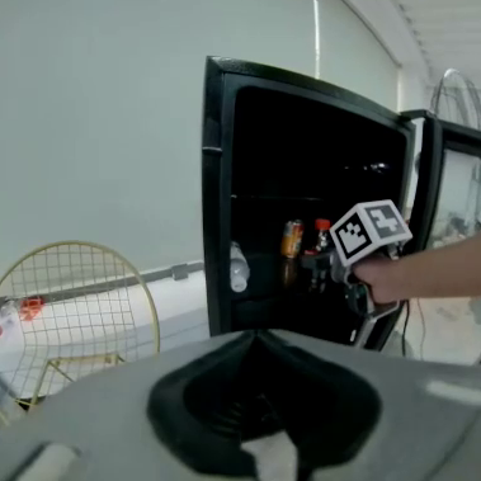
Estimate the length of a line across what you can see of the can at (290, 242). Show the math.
Actual size ≈ 11.9 cm
Edges: (289, 257), (294, 219)
Apparent size = sqrt((294 - 289)^2 + (257 - 219)^2) = 38 px
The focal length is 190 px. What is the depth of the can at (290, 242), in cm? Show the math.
Depth = focal length * actual size / apparent size = 190 * 11.9 / 38 = 59.5 cm
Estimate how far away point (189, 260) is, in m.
0.919
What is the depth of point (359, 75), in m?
1.212
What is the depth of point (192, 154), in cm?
76.4
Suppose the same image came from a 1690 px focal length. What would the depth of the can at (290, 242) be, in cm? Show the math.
Depth = focal length * actual size / apparent size = 1690 * 11.9 / 38 = 529.2 cm
